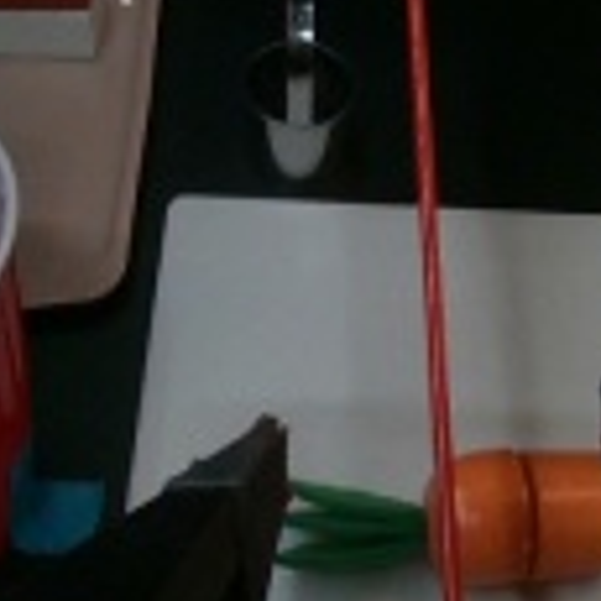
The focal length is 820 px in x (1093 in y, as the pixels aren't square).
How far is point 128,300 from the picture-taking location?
16.02 inches

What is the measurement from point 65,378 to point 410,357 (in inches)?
6.09

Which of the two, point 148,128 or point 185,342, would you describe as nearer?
point 185,342

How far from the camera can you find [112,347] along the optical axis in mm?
392

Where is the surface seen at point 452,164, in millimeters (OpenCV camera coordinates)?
(86, -58, 456)

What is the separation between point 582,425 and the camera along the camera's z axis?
36.5 centimetres

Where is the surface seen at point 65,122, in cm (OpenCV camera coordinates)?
(-12.5, -7.3, 47.0)

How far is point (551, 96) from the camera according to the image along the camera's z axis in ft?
1.604

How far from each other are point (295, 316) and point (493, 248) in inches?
4.28

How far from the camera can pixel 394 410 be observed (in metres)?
0.371

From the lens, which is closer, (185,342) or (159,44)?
(185,342)

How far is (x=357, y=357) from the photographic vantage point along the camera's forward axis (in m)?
0.386

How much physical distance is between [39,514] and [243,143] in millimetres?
191

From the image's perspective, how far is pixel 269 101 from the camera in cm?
46.9

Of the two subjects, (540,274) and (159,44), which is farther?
(159,44)

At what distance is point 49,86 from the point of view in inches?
19.13

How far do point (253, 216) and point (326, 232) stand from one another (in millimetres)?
38

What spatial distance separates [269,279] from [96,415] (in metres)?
0.094

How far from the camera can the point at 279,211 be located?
1.429 feet

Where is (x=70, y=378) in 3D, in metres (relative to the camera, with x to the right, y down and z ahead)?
(-0.100, 0.026, 0.382)

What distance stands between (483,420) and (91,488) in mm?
169
